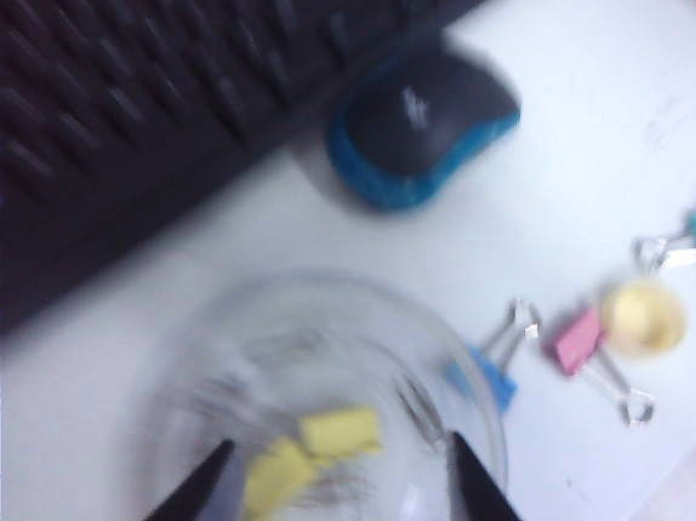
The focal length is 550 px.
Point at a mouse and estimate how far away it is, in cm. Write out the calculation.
Position in the image: (421, 114)
Opposite edges: (372, 72), (456, 170)
Apparent span = √((456 − 372)² + (170 − 72)²) = 129 px
True span ≈ 5.5 cm
Distance = focal length × true span ÷ apparent span = 550 × 5.5 ÷ 129 = 23.4 cm
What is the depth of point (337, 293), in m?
0.22
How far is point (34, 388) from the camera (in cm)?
19.1
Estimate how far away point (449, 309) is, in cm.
22.7
